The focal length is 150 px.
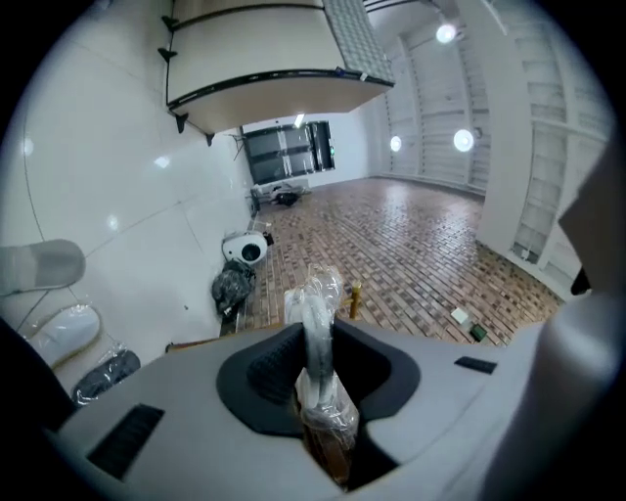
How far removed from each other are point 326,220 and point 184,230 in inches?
70.08

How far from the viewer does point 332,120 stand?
433.0cm

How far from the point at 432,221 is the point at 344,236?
1229 mm

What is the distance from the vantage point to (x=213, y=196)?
1.283 meters

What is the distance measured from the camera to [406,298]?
0.837m

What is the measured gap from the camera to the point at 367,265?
1.189m

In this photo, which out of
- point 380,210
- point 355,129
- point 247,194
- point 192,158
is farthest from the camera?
point 355,129

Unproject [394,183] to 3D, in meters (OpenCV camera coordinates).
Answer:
(2.476, -1.966, 4.049)

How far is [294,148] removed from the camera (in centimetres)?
461.8

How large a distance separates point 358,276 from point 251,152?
531.6cm

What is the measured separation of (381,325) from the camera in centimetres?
73.2

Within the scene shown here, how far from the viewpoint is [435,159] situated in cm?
358.3

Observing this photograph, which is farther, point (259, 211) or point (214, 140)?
point (259, 211)

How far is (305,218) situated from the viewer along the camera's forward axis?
2399 millimetres

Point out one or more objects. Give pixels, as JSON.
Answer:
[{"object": "dark slipper", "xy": [103, 377]}, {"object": "wrapped slipper", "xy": [317, 338]}]

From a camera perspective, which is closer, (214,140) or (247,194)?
(214,140)

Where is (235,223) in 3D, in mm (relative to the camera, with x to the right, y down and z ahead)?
(-1064, -310, 1822)

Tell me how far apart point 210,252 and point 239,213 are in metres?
1.349
